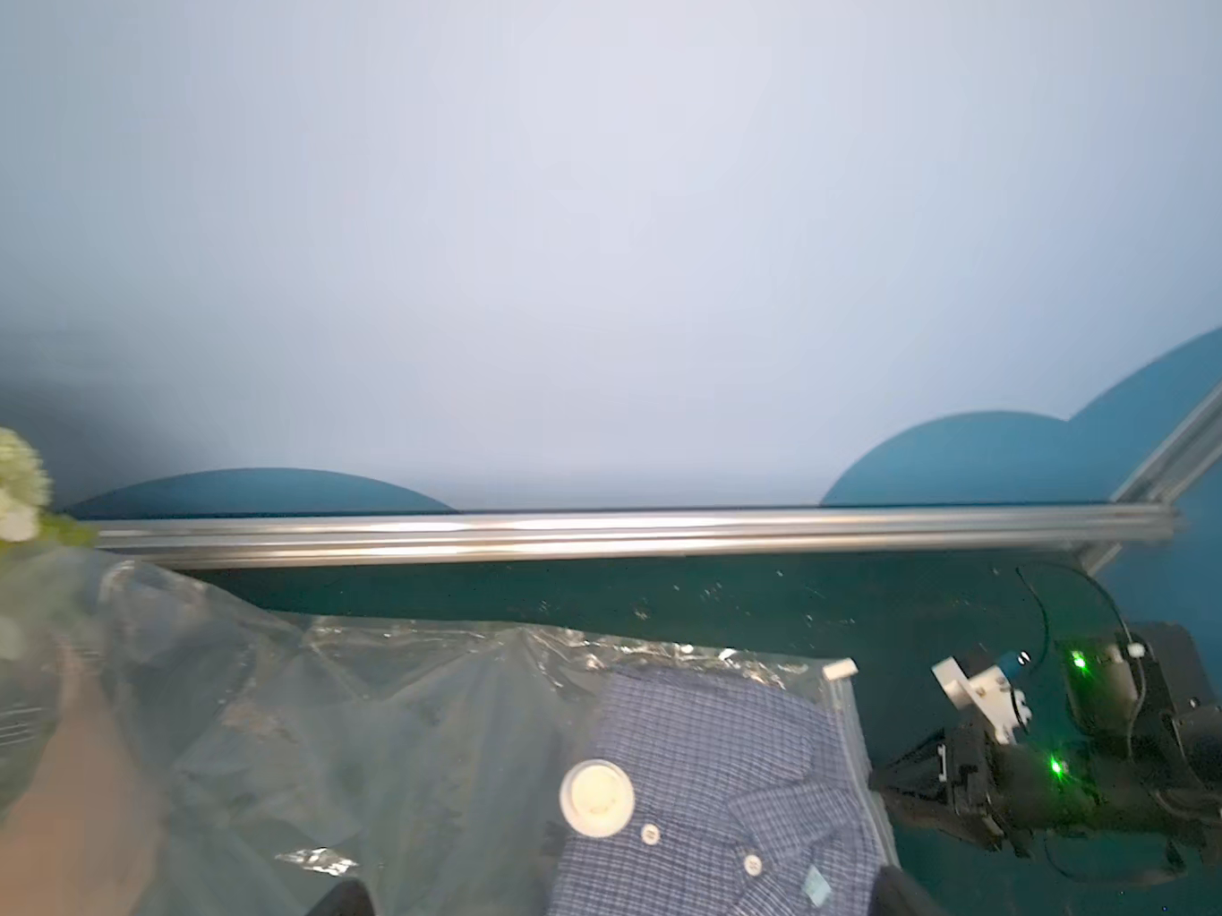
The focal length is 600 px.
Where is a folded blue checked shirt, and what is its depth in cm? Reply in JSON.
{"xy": [700, 844], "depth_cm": 44.5}
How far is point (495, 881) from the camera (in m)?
0.426
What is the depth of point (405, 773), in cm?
45.9
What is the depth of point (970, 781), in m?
0.424
